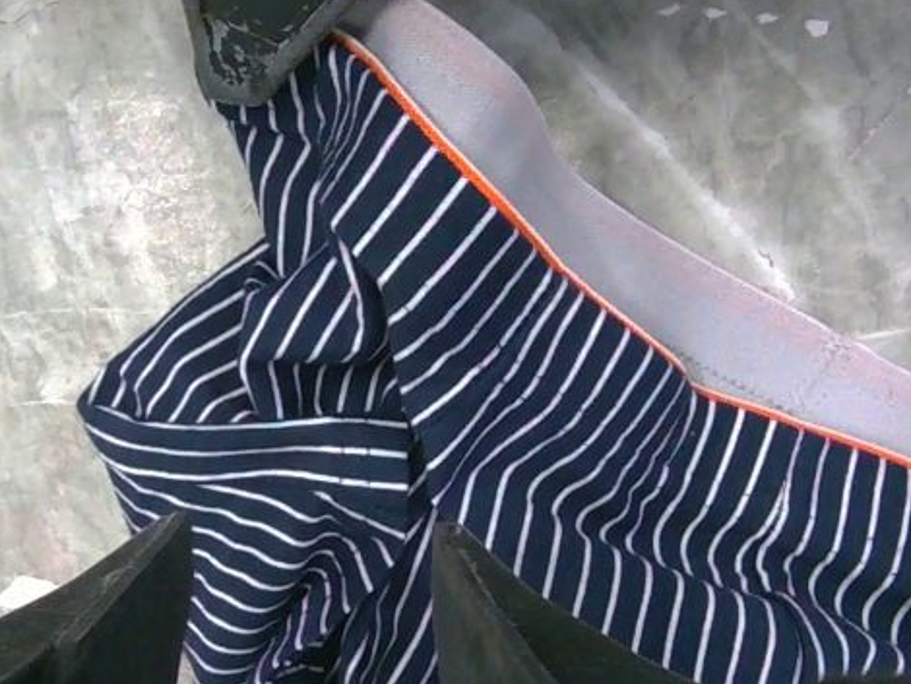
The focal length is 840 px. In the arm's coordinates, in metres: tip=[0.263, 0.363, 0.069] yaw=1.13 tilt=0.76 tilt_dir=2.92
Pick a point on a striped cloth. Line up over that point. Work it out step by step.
Striped cloth: pixel (388, 384)
Spot straight below the gripper: (342, 502)
Offset right in the image ≈ 0.009 m
Offset up in the image ≈ 0.025 m
Image right, in the arm's axes = (cos(yaw), sin(yaw)) = (cos(1.13), sin(1.13)) = (0.427, 0.904)
Image up, in the arm's axes = (-sin(yaw), cos(yaw)) = (-0.904, 0.427)
Move = offset right · image right + offset up · image up = 0.009 · (0.427, 0.904) + 0.025 · (-0.904, 0.427) = (-0.019, 0.019) m
New position = tip + move = (0.263, 0.363) + (-0.019, 0.019) = (0.244, 0.382) m
Length of the move = √((-0.019)² + 0.019²) = 0.027 m
Already lined up (within 0.02 m)? 0.027 ≥ 0.02, so no
